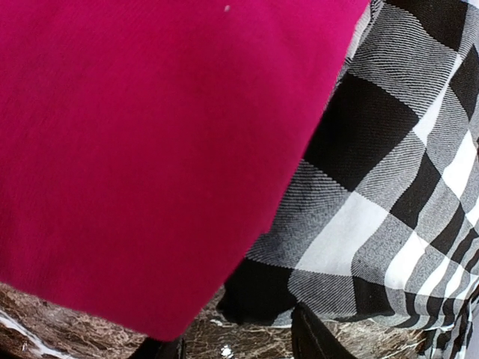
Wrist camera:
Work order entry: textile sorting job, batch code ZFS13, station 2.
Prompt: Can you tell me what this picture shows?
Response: It is a close-up of a bright pink-red cloth beside a black and white checked cloth, both over a brown, marbled surface, with dark gripper tips at the bottom edge.

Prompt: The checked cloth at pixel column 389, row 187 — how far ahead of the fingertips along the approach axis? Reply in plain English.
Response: I'd say 3.0 centimeters.

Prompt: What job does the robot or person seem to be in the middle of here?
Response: Handling pieces of cloth

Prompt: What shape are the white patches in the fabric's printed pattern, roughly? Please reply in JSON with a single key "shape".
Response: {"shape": "four-sided"}

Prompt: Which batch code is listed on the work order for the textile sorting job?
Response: The batch code listed is ZFS13.

